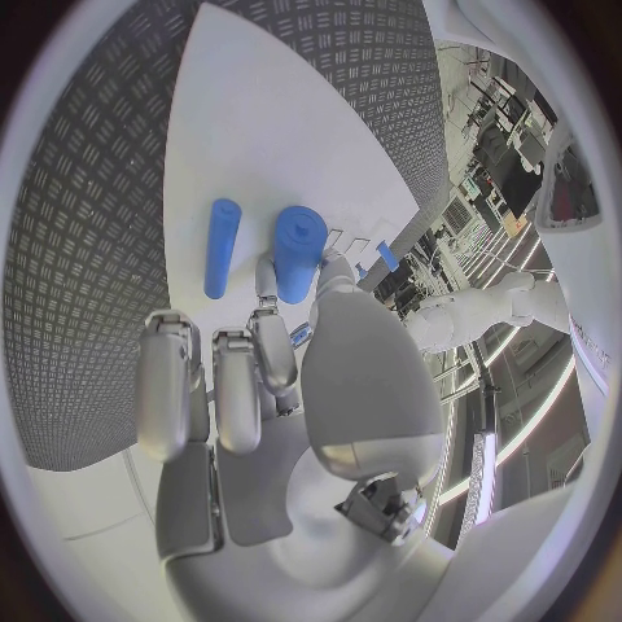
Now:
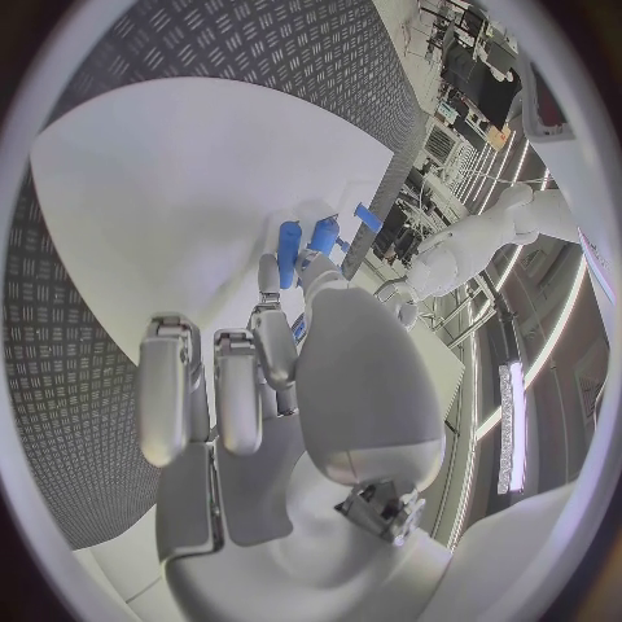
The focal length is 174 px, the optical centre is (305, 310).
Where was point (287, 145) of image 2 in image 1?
[354, 164]
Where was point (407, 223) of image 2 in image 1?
[411, 278]
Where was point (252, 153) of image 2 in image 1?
[333, 156]
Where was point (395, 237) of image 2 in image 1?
[398, 289]
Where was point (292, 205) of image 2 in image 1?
[339, 214]
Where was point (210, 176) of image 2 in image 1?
[302, 155]
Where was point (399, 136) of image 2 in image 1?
[426, 192]
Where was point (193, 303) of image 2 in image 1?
[239, 255]
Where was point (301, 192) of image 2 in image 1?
[349, 207]
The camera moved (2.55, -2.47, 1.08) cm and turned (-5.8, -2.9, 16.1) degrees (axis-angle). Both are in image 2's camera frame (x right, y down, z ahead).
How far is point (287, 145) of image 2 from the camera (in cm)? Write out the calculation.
In image 1: (354, 164)
Lens distortion: too large to triangulate
Estimated depth ≈ 8.6 cm
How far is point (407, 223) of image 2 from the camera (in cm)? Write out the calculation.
In image 1: (411, 278)
Lens distortion: too large to triangulate
Estimated depth ≈ 149.3 cm
